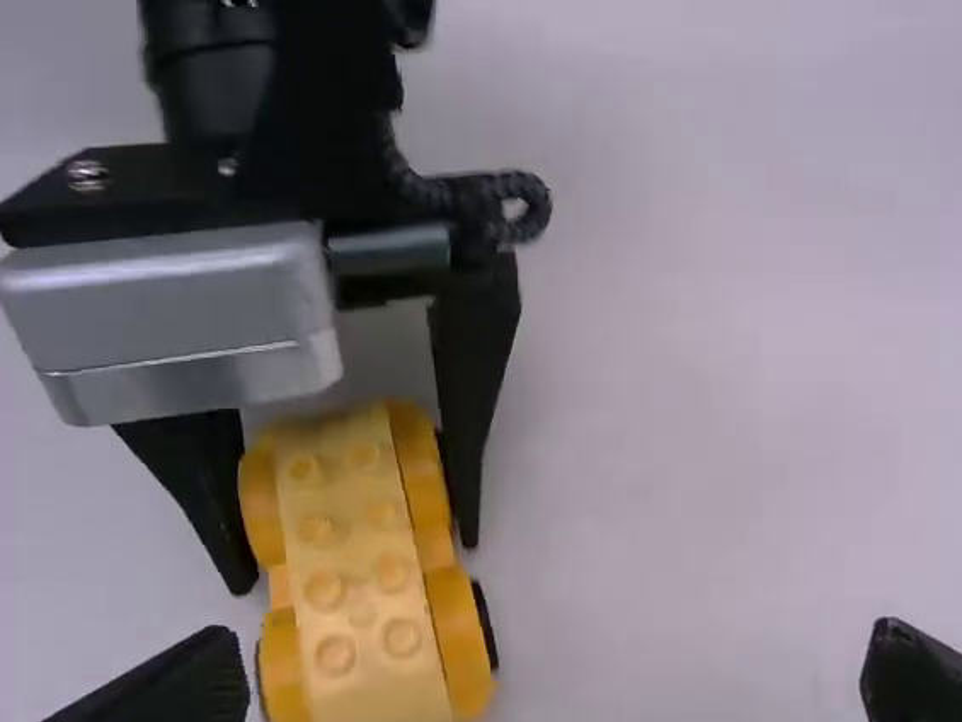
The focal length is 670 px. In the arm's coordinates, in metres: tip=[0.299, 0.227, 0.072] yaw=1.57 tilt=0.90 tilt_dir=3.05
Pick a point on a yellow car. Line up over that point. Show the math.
Yellow car: at (353, 579)
Spot straight below the gripper: (513, 696)
Error right in the picture ≈ -0.042 m
Error up in the picture ≈ 0.025 m
Picture right, in the arm's axes = (cos(yaw), sin(yaw)) = (cos(1.57), sin(1.57)) = (0.001, 1.000)
Picture up, in the arm's axes = (-sin(yaw), cos(yaw)) = (-1.000, 0.001)
Move = error right × picture right + error up × picture up = -0.042 × (0.001, 1.000) + 0.025 × (-1.000, 0.001) = (-0.025, -0.042) m
Goal = tip + move = (0.299, 0.227) + (-0.025, -0.042) = (0.274, 0.185) m
Length of the move = √((-0.025)² + (-0.042)²) = 0.049 m
Lined up before moving (within 0.02 m)? 0.049 ≥ 0.02, so no
